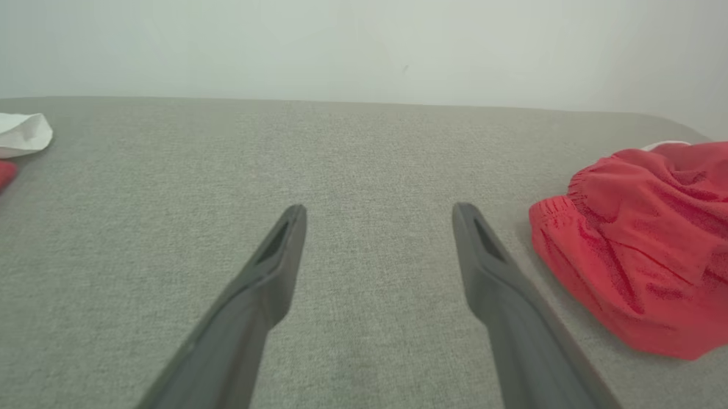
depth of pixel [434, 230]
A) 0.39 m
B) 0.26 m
B)
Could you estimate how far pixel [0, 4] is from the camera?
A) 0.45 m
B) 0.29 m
A)
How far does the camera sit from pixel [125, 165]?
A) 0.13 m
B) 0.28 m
B)
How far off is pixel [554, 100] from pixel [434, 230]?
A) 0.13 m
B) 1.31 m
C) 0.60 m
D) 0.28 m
C)
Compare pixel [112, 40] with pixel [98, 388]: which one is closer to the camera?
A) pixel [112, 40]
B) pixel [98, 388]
B)
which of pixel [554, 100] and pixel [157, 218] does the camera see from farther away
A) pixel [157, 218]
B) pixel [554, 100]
B)
